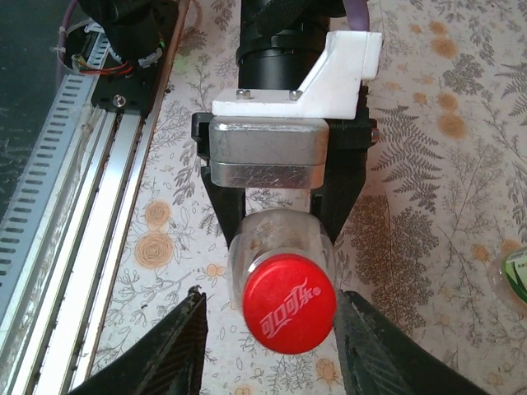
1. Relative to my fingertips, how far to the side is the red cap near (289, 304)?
0.2 inches to the right
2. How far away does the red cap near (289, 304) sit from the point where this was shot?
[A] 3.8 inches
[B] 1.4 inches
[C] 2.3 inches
[A] 3.8 inches
